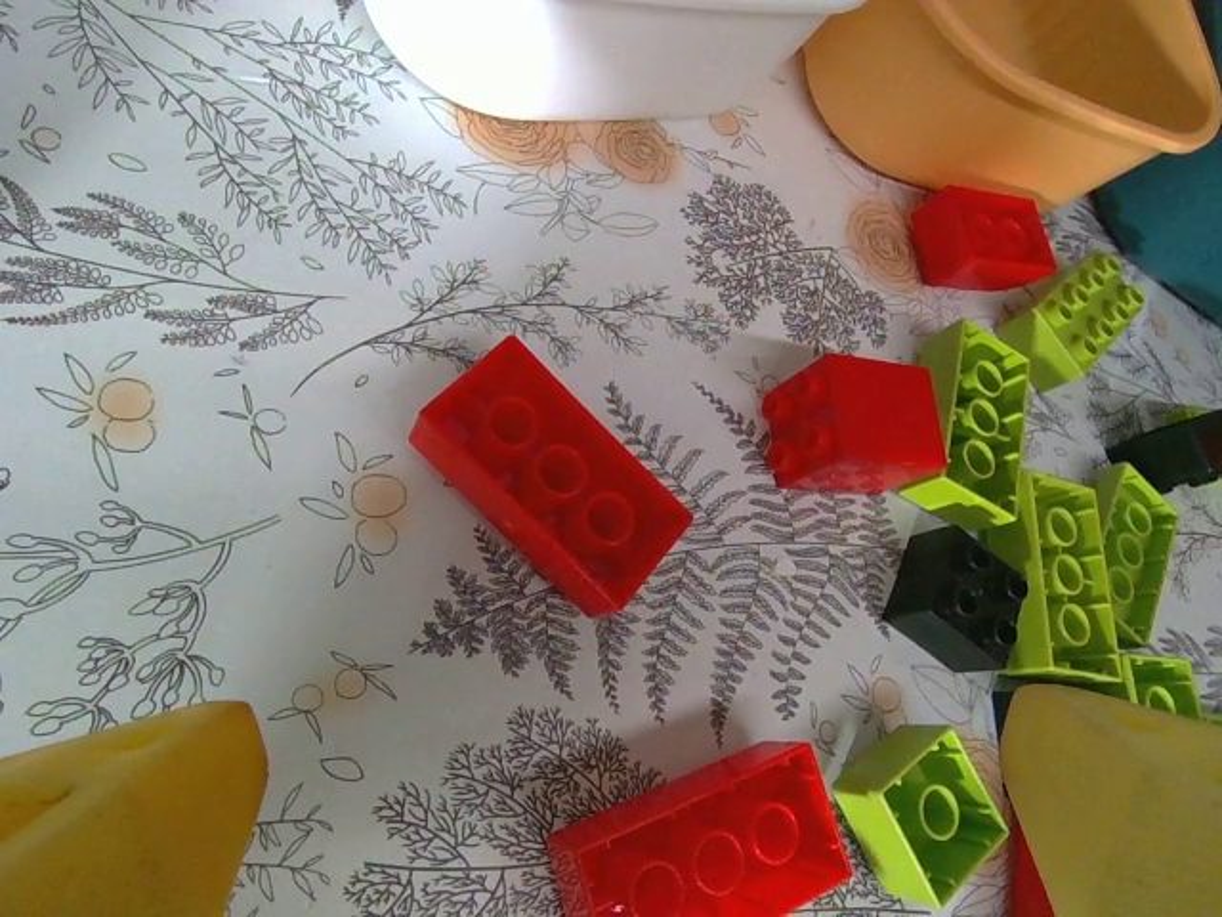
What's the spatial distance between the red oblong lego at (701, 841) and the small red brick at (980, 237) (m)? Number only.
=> 0.228
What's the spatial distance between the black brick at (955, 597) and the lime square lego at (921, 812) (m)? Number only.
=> 0.059
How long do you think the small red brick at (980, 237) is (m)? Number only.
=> 0.052
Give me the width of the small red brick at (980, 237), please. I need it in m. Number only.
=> 0.036
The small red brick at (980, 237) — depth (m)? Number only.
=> 0.270
